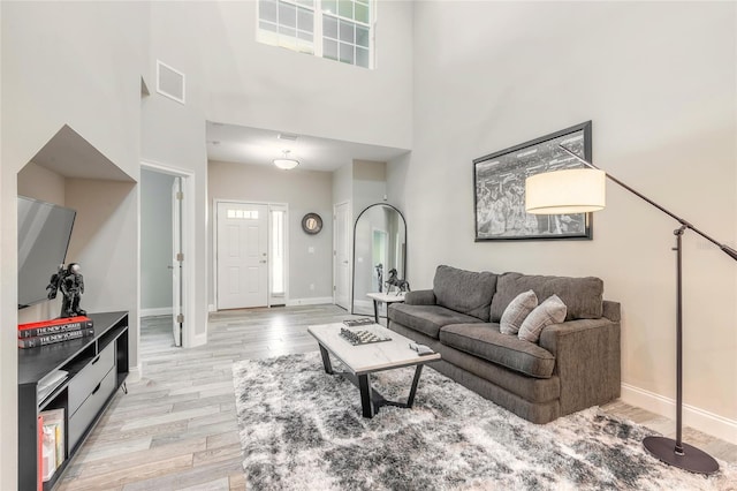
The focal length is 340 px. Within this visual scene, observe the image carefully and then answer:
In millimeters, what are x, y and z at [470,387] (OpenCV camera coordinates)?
(818, 1141, 2750)

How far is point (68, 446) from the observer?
1751 millimetres

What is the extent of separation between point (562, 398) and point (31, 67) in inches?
130

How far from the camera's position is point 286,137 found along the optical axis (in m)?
4.90

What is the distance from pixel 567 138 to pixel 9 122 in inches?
141

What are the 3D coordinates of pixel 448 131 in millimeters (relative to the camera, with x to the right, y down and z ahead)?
(1078, -1528, 4617)

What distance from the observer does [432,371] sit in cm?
317

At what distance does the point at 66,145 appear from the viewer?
203 centimetres

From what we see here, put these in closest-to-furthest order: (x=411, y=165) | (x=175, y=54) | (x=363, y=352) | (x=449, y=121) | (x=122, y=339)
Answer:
(x=363, y=352), (x=122, y=339), (x=175, y=54), (x=449, y=121), (x=411, y=165)

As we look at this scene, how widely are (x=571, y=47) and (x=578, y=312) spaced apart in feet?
7.59

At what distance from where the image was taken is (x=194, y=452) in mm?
2016

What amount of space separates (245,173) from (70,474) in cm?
530

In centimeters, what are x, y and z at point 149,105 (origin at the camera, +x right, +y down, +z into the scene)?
(-220, -140, 343)

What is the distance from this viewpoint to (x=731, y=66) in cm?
211

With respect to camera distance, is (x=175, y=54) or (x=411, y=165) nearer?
(x=175, y=54)

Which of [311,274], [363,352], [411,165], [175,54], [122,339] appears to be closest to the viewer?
[363,352]

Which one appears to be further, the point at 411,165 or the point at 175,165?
the point at 411,165

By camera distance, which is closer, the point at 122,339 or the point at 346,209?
the point at 122,339

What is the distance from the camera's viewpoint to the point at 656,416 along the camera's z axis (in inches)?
95.0

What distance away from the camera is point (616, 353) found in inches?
103

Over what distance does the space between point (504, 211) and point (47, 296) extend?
13.0 ft

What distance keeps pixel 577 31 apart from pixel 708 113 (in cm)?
134

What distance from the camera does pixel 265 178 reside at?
6.54 meters
